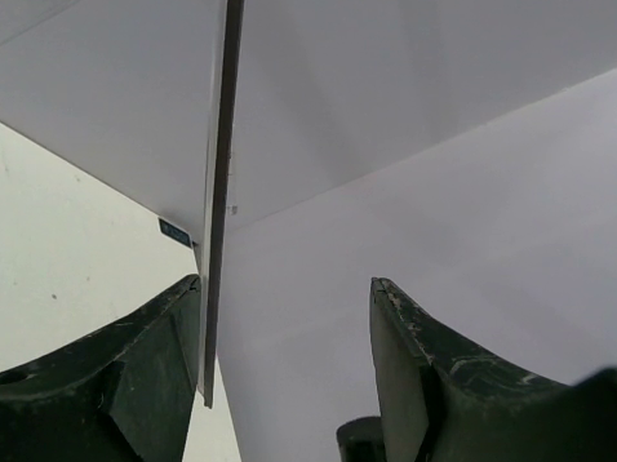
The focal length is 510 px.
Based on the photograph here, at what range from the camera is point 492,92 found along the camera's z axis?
2.872ft

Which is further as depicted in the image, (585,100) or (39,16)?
(585,100)

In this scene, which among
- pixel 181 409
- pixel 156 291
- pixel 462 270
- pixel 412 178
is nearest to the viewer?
pixel 181 409

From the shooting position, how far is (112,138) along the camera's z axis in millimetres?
709

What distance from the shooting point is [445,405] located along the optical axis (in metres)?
0.06

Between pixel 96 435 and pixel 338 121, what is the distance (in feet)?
2.60

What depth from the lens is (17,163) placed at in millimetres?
614

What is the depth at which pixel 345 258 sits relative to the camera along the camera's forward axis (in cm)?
96.5

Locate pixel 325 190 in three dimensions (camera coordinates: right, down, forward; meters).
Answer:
(0.035, -0.081, 1.018)

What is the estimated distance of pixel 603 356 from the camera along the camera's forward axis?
773 mm

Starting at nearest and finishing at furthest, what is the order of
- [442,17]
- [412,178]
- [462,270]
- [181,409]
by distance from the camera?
[181,409]
[442,17]
[462,270]
[412,178]

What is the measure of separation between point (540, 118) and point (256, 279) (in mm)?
614

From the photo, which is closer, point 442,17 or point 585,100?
point 442,17

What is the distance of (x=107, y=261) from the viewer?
0.72 m

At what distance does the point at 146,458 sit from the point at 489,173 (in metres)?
0.92

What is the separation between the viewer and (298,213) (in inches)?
40.42

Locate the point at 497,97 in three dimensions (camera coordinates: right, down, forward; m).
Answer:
(0.335, -0.236, 0.895)

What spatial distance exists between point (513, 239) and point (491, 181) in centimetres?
11.5

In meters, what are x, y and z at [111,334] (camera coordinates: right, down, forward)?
(-0.038, 0.020, 0.096)

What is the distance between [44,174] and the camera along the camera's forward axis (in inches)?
25.79

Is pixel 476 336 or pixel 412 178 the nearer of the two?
pixel 476 336

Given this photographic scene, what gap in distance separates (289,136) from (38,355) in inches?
19.12

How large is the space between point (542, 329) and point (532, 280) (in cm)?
8.2
